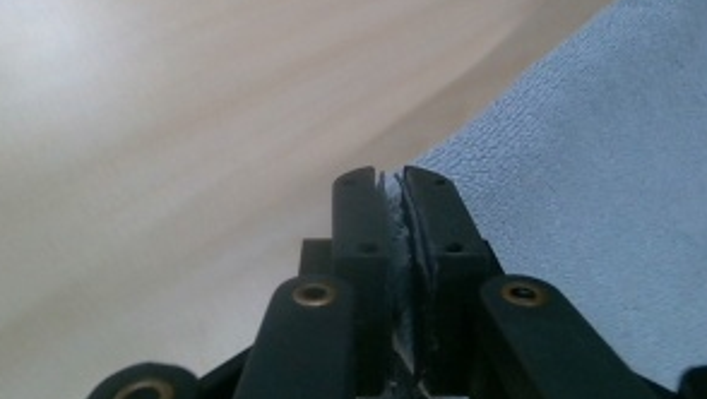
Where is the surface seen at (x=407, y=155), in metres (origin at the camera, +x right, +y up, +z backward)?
(0.025, 0.021, -0.240)

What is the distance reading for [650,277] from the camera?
0.646 feet

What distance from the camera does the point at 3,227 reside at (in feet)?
0.566

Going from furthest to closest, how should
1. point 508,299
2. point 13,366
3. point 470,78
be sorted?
point 470,78
point 13,366
point 508,299

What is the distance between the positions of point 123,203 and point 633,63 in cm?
21.3

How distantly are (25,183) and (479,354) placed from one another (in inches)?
6.88

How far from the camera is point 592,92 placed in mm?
208

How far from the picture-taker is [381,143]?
240mm

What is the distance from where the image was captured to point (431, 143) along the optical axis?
24.9 centimetres

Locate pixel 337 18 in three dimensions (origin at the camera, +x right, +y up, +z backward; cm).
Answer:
(-0.9, 10.2, -28.8)

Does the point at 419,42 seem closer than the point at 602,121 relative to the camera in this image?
No

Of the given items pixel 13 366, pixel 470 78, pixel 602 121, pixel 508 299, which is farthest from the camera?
pixel 470 78

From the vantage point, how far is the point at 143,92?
22.2 centimetres

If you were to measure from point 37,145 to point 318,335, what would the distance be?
0.582 feet

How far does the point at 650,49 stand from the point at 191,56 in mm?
206

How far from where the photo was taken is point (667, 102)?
0.734 ft

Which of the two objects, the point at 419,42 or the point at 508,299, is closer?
the point at 508,299

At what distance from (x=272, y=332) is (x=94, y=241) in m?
0.139

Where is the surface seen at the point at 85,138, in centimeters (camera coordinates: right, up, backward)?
(-10.6, 2.4, -20.1)

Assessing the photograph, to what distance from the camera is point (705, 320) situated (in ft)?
0.642

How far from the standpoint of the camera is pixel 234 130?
0.728 feet

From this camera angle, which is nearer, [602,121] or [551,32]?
[602,121]

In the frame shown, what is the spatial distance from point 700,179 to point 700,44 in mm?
69
